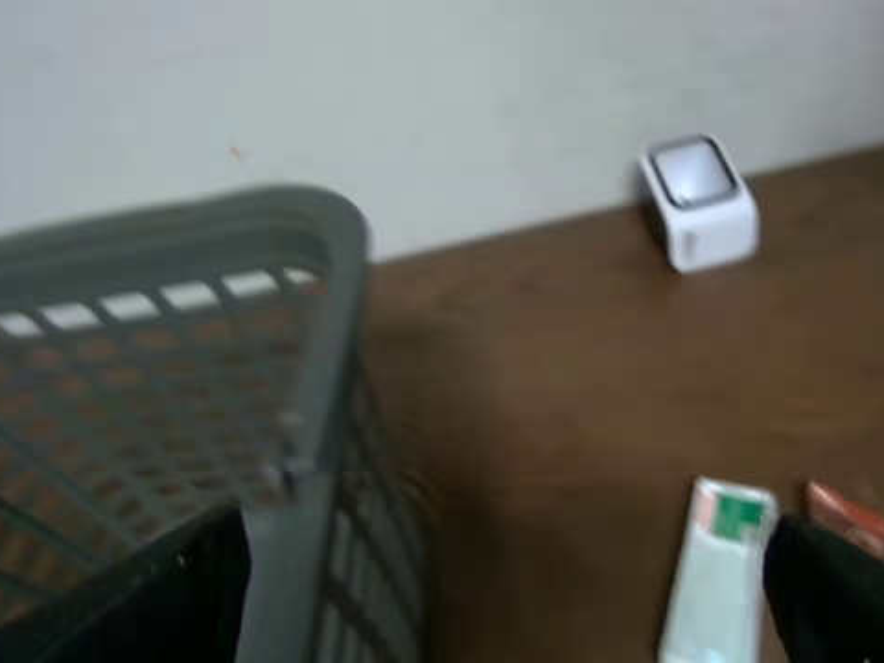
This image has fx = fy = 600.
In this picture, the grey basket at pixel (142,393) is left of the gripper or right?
That's left.

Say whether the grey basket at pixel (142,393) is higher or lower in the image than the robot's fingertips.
The grey basket at pixel (142,393) is higher in the image.

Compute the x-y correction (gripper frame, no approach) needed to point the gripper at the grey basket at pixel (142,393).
You'd move 23 cm left and 13 cm down.

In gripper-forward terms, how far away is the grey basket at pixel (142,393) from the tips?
Approximately 25 cm.

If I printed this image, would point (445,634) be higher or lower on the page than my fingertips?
Point (445,634) is lower in the image.

